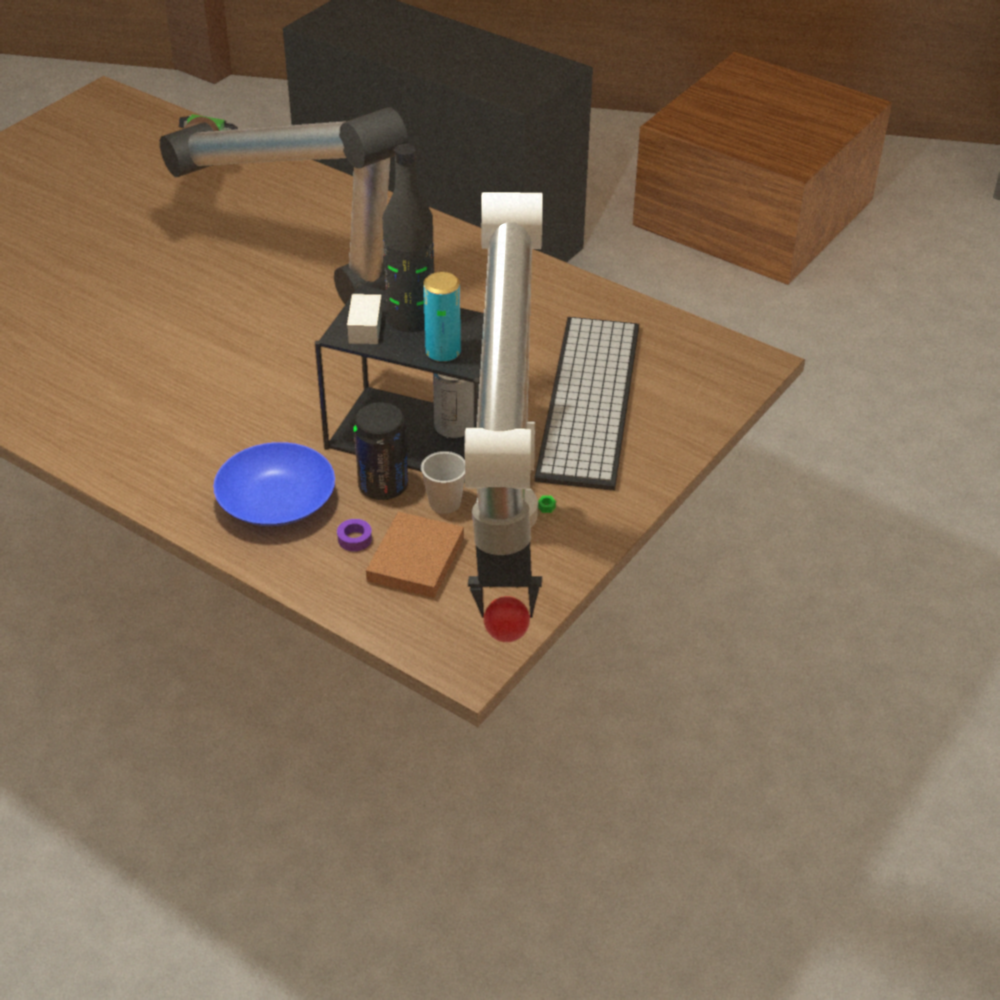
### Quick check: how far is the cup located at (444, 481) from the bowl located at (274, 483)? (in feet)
1.0 ft

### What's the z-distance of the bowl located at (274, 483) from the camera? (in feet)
8.3 ft

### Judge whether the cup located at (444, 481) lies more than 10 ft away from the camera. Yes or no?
No

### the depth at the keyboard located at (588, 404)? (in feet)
8.7 ft

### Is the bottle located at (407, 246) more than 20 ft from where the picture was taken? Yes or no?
No

